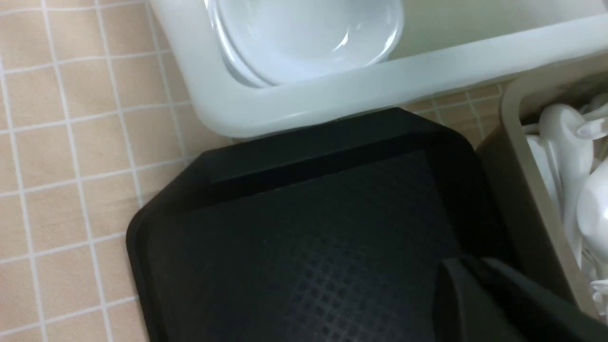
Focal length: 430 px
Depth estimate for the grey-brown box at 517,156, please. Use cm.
30.9
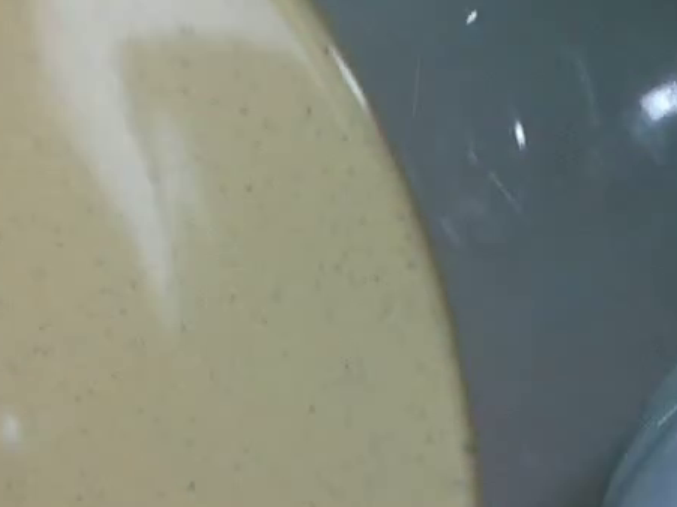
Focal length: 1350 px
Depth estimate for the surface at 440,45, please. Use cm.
32.7
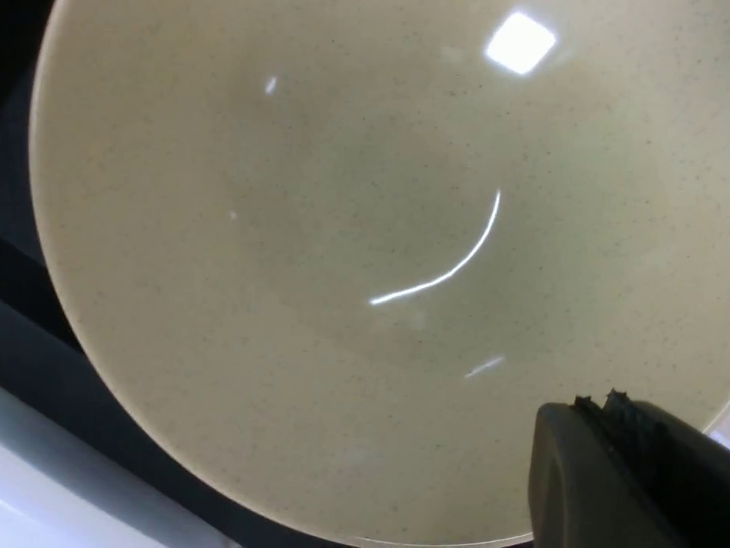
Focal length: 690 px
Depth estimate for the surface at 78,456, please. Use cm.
21.0
